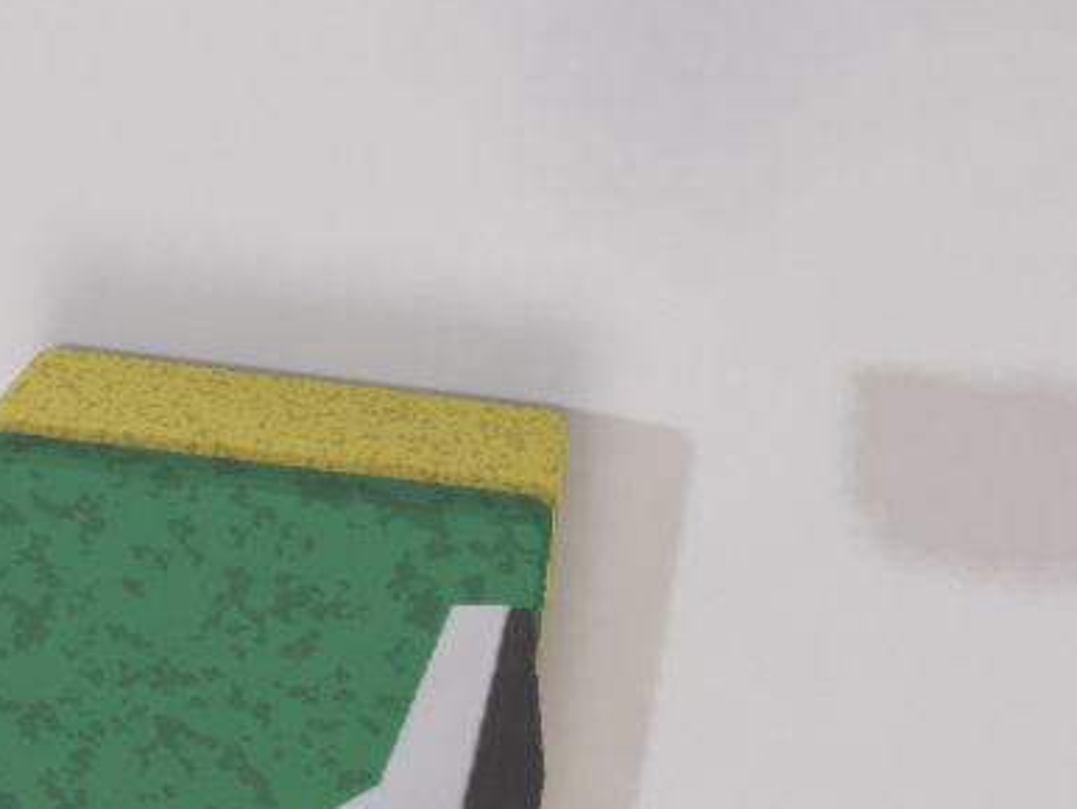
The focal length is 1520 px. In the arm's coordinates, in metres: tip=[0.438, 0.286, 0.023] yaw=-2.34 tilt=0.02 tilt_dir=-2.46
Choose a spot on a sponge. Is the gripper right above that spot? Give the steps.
Sponge: pixel (224, 576)
Where the gripper would land: (808, 374)
Offset right in the picture ≈ -0.075 m
Offset up in the picture ≈ -0.013 m
Picture right, in the arm's axes = (cos(yaw), sin(yaw)) = (cos(-2.34), sin(-2.34)) = (-0.696, -0.718)
Picture up, in the arm's axes = (-sin(yaw), cos(yaw)) = (0.718, -0.696)
Move = offset right × picture right + offset up × picture up = -0.075 × (-0.696, -0.718) + (-0.013) × (0.718, -0.696) = (0.043, 0.063) m
Target = tip + move = (0.438, 0.286) + (0.043, 0.063) = (0.481, 0.349) m
Distance to move = √(0.043² + 0.063²) = 0.076 m
Lined up (within 0.02 m)? 0.076 ≥ 0.02, so no
